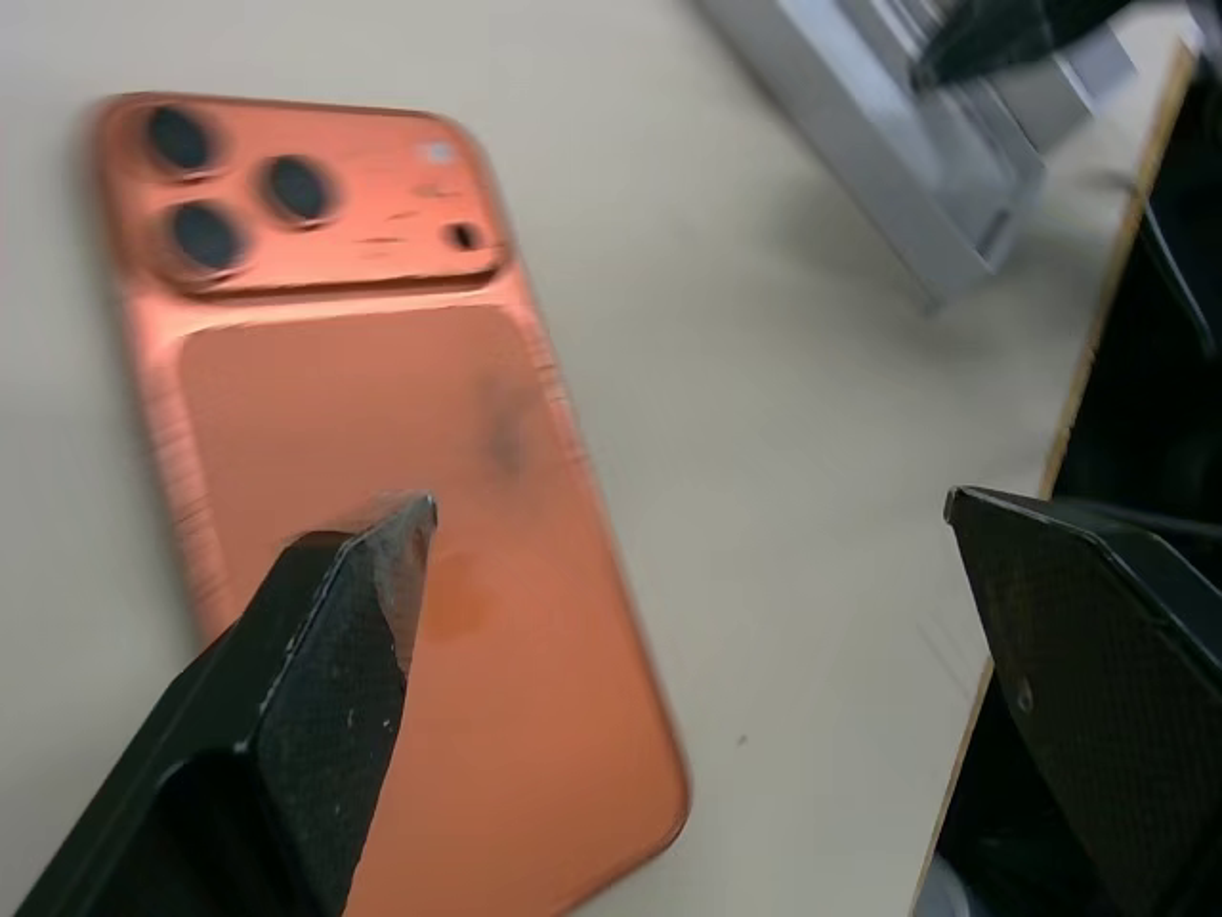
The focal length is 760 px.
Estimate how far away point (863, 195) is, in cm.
23.5
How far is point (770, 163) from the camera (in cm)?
21.0
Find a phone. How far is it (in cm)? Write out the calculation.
Pixel: (340, 348)
Opposite edges: (183, 553), (576, 429)
Size in pixels = sqrt((576 - 183)^2 + (553 - 429)^2) = 412 px
True size: about 7.3 cm
Distance from the camera = focal length * true size / size in pixels = 760 * 7.3 / 412 = 13.5 cm
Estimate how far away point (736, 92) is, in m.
0.212
